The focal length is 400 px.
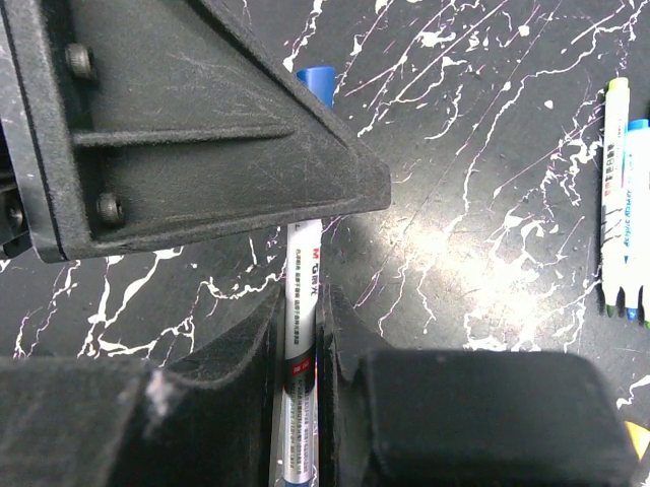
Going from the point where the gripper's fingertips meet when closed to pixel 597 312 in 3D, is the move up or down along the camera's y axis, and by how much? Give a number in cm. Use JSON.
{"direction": "down", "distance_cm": 2.1}

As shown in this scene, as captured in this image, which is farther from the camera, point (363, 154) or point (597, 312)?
point (597, 312)

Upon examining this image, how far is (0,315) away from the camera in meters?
0.284

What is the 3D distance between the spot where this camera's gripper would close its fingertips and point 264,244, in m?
0.115

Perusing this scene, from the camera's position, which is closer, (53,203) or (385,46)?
(53,203)

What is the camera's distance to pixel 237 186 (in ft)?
0.329

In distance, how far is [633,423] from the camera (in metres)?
0.221

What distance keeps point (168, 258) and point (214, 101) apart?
0.195 m

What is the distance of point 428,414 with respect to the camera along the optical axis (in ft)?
0.102

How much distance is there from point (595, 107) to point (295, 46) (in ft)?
0.620

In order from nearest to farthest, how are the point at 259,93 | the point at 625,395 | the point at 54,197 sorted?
the point at 54,197
the point at 259,93
the point at 625,395

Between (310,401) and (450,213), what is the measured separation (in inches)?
6.10

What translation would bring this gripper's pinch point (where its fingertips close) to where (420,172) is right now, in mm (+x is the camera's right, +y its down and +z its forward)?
(67, -63, 97)

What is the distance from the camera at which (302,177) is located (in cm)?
10.6

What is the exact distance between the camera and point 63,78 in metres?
0.074

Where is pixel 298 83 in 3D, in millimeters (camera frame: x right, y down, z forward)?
(-7, -40, 98)

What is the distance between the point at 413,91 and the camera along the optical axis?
0.249m

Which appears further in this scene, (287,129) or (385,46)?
(385,46)

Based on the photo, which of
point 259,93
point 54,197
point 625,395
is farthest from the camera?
point 625,395

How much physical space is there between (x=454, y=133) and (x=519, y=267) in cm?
9.0

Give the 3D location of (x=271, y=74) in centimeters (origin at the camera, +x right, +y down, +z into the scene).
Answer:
(-1.3, -4.2, 9.6)

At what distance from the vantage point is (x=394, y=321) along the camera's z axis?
244 mm

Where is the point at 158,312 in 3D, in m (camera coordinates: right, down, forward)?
(-0.112, 0.044, 0.266)

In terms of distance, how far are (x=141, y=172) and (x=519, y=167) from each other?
0.218m

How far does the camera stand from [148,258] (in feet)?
0.884

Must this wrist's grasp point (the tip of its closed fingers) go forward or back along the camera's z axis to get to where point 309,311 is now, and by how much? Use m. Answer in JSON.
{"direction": "back", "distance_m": 0.027}

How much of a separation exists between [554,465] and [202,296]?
0.831ft
